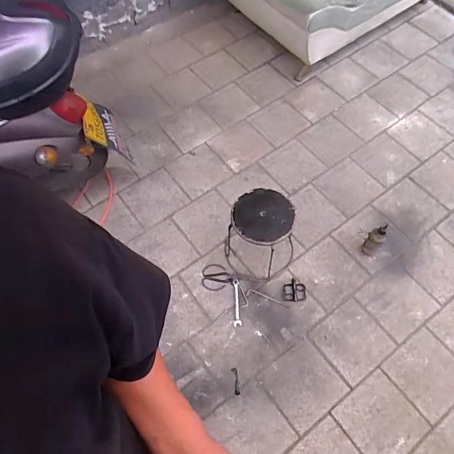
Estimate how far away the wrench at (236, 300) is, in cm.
151.5
